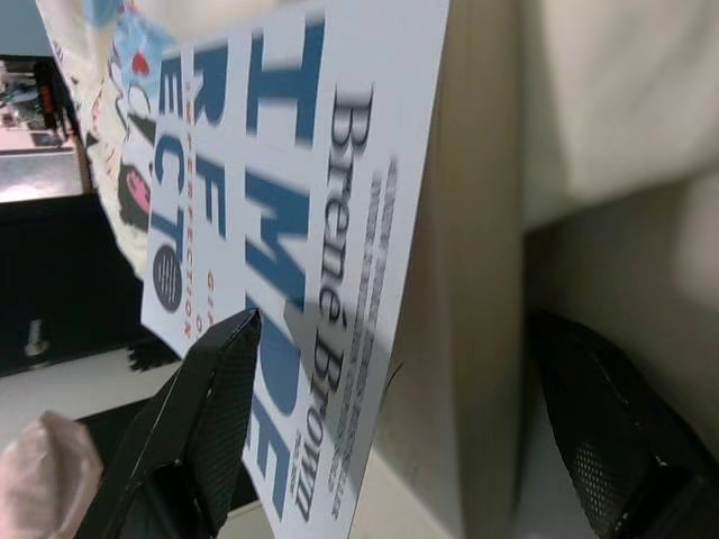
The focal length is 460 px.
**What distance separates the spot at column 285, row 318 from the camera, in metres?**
0.113 metres

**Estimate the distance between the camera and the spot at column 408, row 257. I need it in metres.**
0.073 metres

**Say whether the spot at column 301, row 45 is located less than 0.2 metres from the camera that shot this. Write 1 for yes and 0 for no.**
1

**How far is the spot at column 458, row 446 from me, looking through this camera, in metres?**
0.092 metres

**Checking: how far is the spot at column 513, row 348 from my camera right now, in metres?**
0.090 metres

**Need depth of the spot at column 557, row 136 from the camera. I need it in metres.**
0.071 metres

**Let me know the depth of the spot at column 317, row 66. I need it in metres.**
0.093 metres

